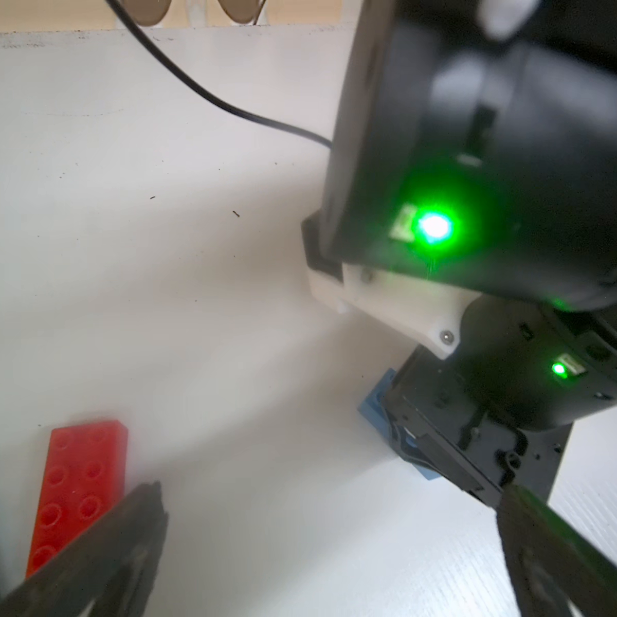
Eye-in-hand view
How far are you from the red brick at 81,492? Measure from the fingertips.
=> Approximately 0.149 metres.
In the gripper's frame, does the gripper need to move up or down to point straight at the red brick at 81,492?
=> Down.
